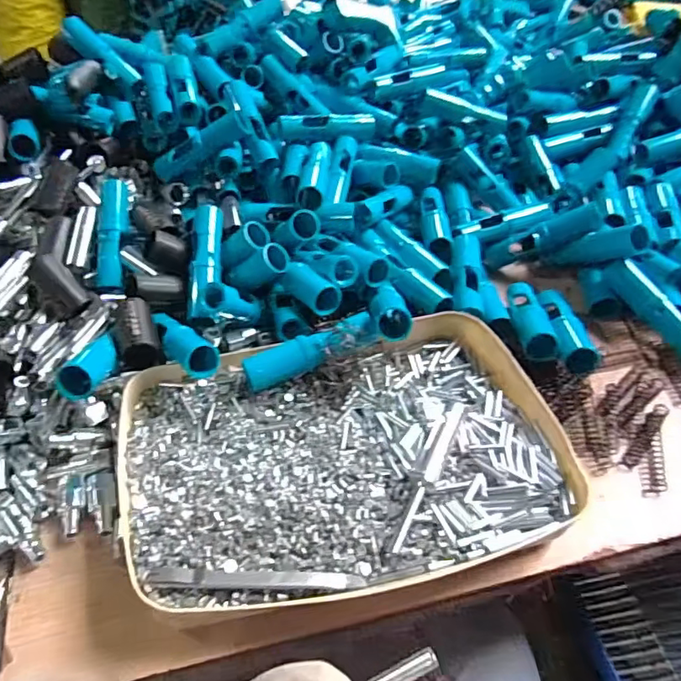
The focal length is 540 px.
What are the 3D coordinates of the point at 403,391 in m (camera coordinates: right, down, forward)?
(0.055, 0.047, 0.497)

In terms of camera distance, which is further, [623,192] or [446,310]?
[623,192]

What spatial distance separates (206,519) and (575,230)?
487 millimetres

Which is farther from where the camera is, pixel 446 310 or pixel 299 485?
pixel 446 310

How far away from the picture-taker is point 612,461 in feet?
1.565

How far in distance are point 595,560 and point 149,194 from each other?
1.934 ft

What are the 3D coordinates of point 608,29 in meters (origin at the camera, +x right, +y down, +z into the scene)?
(0.428, -0.502, 0.940)

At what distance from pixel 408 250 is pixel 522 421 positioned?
231 mm

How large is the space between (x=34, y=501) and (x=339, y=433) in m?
0.252

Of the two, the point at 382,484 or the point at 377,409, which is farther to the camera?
the point at 377,409

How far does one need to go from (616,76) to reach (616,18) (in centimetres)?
18.5

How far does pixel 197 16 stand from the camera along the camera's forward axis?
2.029 metres

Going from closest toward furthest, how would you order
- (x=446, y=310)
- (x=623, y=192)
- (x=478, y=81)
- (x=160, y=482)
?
(x=160, y=482) < (x=446, y=310) < (x=623, y=192) < (x=478, y=81)

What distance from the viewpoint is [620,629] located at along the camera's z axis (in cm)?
58.1

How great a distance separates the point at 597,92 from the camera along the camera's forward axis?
2.728 ft

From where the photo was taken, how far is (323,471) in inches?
16.27

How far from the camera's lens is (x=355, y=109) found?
717mm

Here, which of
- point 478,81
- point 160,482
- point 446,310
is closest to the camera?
point 160,482

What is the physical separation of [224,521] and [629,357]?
0.427m

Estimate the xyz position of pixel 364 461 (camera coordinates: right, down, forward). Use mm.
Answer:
(17, 95, 424)

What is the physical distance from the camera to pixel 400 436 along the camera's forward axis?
0.446m

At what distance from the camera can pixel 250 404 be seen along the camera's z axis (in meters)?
0.462

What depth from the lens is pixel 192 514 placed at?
37.4cm
